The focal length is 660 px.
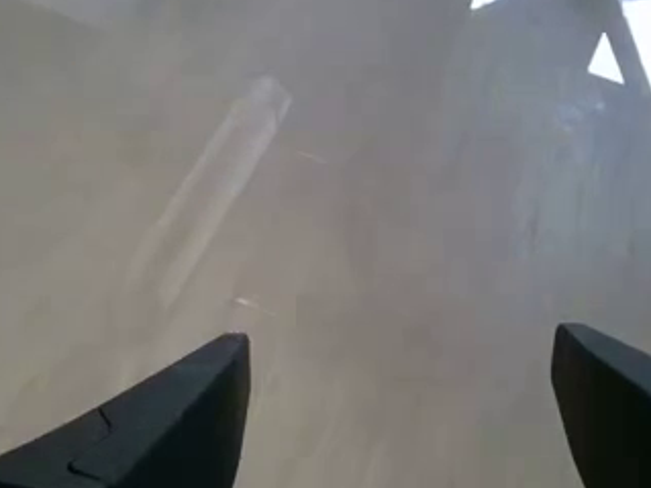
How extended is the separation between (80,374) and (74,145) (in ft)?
0.386

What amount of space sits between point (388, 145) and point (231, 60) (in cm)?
10.0

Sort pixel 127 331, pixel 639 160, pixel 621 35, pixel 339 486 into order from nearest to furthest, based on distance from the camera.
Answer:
1. pixel 339 486
2. pixel 127 331
3. pixel 639 160
4. pixel 621 35

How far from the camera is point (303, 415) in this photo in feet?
0.771

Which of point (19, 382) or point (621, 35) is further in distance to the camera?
point (621, 35)

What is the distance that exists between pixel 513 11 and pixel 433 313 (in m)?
0.280

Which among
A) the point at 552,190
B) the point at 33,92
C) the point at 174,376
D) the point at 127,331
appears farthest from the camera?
the point at 552,190

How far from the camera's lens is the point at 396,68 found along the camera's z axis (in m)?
0.389

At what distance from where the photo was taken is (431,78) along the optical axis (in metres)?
0.388

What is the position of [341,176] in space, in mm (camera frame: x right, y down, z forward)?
(8, -33, 320)

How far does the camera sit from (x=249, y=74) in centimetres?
35.8

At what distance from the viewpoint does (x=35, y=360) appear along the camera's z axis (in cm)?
22.8

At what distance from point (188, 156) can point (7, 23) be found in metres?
0.134

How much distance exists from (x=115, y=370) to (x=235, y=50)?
0.679 ft

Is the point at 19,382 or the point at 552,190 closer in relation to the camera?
the point at 19,382

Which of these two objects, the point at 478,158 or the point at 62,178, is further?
the point at 478,158

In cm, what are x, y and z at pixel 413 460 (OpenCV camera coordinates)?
(3.1, 7.6, 23.2)

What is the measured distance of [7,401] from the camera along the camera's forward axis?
21.7 centimetres

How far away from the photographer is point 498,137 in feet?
1.194

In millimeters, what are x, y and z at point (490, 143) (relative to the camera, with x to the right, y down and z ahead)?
(89, -54, 359)

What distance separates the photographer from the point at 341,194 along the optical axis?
12.25 inches

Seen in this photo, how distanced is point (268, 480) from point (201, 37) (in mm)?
253

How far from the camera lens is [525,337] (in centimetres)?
27.8
